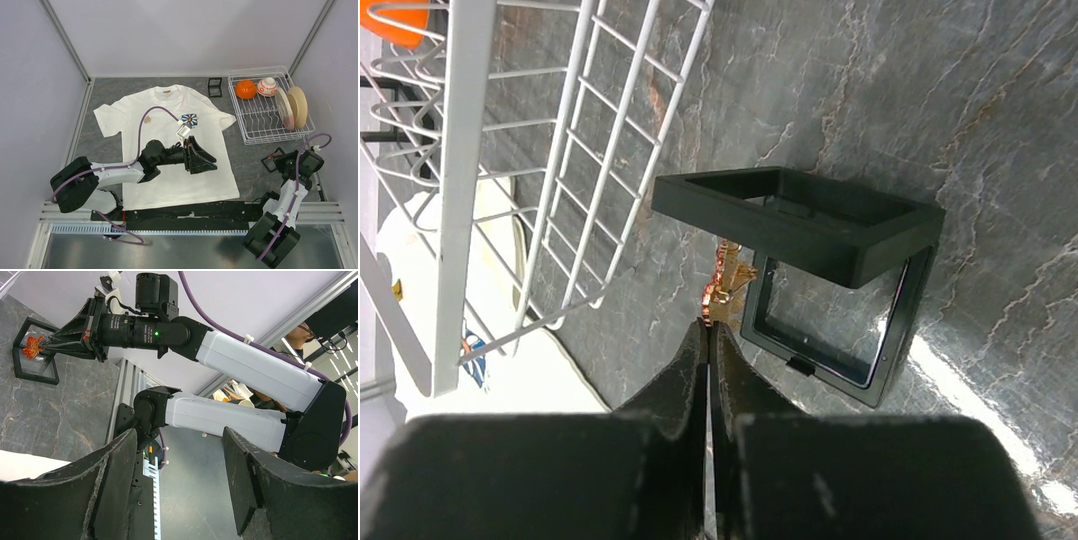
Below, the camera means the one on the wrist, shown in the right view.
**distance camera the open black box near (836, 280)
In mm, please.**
Roughly 99 mm.

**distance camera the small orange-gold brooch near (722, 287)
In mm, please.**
Roughly 148 mm.

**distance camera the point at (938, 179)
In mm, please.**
Roughly 147 mm.

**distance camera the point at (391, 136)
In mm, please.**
Roughly 468 mm.

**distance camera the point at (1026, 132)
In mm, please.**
Roughly 130 mm.

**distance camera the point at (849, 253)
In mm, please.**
Roughly 96 mm.

